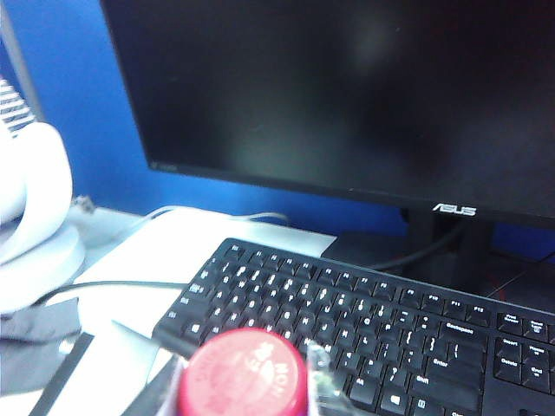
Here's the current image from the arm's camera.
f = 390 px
Where should a robot be, left or right of the grey cloth at [33, 333], to push it away from the side edge of the picture it's nearest?
left
Would shoving the grey cloth at [33, 333] leftward bring it closer to the middle of the picture?
no
Hit the keyboard at [417, 348] from its right side, as seen in the image: would it move toward the picture's middle?
yes
